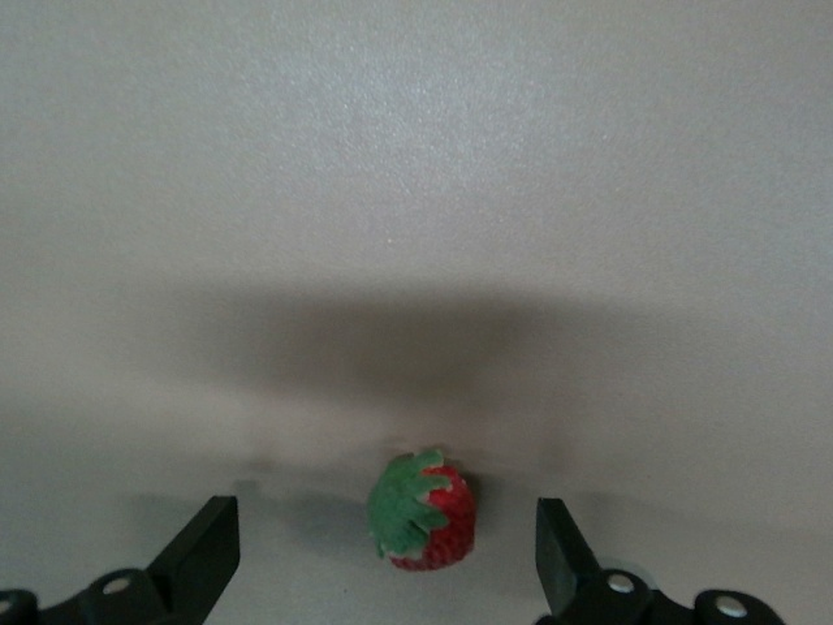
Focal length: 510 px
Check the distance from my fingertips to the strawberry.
3.5 cm
